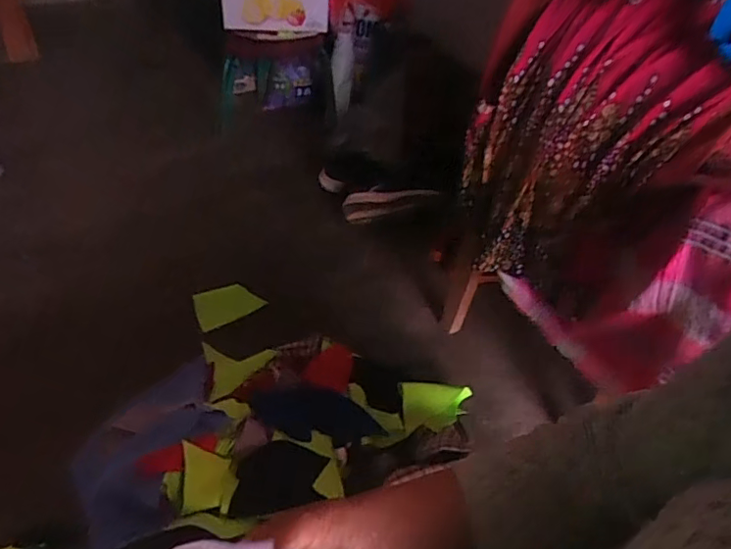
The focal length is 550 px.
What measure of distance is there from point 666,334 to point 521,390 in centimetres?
50.2

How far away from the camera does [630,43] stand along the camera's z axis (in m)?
0.67

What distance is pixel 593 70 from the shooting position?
2.304 feet

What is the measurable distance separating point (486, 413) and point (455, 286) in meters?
0.28

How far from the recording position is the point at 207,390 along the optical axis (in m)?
1.01

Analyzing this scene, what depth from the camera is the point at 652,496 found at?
1.124ft

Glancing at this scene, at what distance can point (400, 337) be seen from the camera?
127.1cm

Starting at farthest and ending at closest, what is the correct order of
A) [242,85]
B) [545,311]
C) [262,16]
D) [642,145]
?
[242,85]
[262,16]
[545,311]
[642,145]

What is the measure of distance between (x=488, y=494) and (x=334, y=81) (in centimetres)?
213.6

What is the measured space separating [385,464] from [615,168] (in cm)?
52.9

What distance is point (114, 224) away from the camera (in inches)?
62.27

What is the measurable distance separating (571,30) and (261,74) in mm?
1459

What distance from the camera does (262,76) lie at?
2.01 meters

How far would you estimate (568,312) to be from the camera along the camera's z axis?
2.680 ft

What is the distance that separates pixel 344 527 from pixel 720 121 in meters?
0.57

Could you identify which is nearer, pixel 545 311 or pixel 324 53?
pixel 545 311

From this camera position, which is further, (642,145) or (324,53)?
(324,53)

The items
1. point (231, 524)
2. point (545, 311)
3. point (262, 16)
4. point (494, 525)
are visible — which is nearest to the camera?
point (494, 525)

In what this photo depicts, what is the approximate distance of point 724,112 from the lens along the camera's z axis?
1.953 feet

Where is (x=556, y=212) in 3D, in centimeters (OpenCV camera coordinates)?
(26.6, -8.7, 76.3)

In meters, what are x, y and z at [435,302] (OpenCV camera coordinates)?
(0.155, 0.062, 1.213)

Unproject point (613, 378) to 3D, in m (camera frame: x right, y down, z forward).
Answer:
(0.333, 0.140, 0.735)
